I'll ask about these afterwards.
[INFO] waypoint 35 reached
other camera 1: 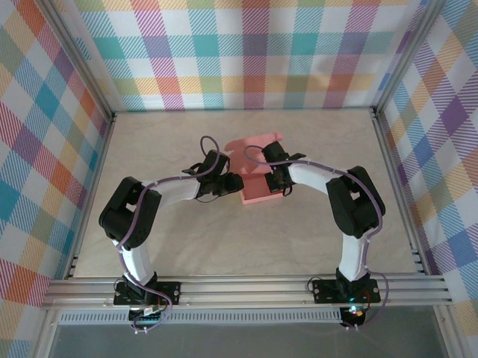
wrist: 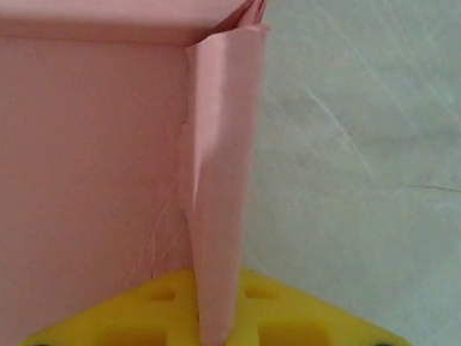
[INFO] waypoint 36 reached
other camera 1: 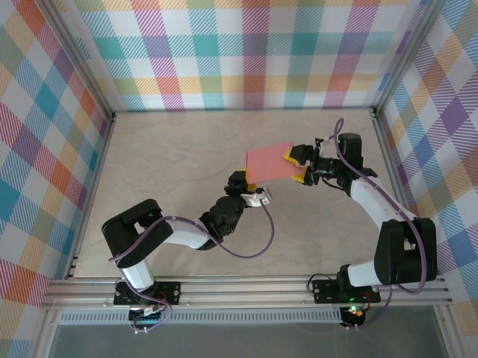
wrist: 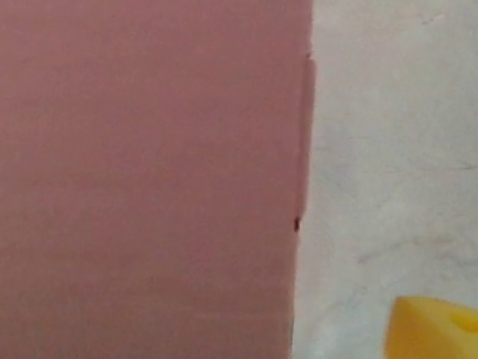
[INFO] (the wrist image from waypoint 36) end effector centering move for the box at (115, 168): 0.008 meters left, 0.035 meters up
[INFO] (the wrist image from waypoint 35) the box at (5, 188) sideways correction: 0.044 meters left
